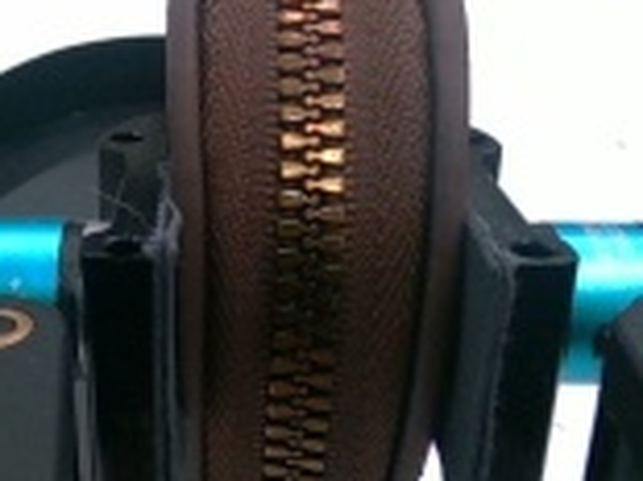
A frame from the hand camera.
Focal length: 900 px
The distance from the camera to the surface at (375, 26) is 86 mm.
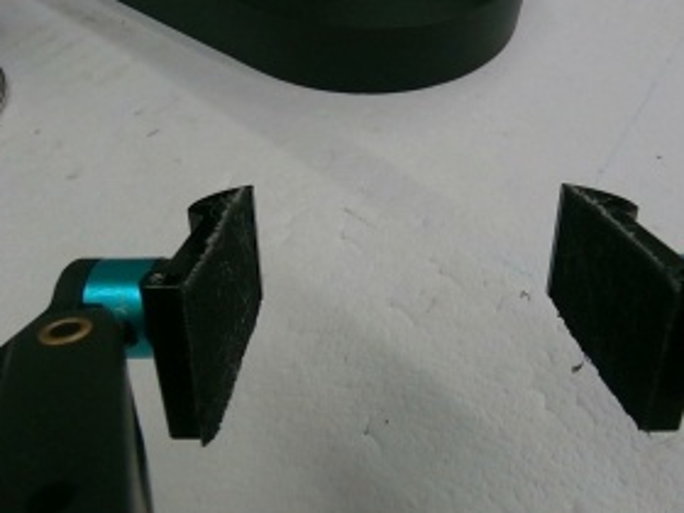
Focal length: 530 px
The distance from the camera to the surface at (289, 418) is 137 mm.
